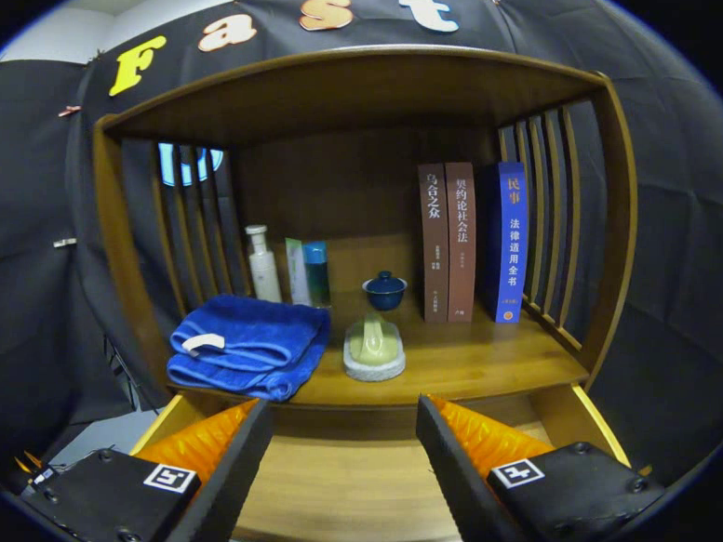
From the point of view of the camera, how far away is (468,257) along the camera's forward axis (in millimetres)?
415

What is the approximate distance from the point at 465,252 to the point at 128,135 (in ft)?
1.61

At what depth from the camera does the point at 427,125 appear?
19.67 inches

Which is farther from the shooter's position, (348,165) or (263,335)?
(348,165)

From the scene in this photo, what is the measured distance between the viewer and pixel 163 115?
24.4 cm

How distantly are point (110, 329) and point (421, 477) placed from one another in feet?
4.16

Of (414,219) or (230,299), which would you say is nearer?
(230,299)

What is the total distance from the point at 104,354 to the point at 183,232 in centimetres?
113.3

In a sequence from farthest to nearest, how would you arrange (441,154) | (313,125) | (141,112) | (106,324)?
(106,324)
(441,154)
(313,125)
(141,112)

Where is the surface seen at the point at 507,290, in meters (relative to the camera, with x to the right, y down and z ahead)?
(0.215, 0.031, 0.410)

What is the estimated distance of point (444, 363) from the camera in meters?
0.34

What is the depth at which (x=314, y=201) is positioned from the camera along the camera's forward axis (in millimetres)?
572

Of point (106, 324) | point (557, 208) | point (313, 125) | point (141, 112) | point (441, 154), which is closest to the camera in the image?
point (141, 112)

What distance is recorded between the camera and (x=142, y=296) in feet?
0.97

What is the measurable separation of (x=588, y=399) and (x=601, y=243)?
69.4 cm

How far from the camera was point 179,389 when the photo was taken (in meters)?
0.31

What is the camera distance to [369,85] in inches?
10.95

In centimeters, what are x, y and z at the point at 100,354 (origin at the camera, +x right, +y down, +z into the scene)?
(-114.0, 41.0, 91.9)

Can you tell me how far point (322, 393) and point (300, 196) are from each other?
0.42 metres

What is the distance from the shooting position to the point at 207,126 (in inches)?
13.46

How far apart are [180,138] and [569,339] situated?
2.094 ft

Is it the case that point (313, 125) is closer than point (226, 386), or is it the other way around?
point (226, 386)

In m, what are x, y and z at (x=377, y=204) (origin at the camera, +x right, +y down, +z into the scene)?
(0.031, -0.146, 0.565)
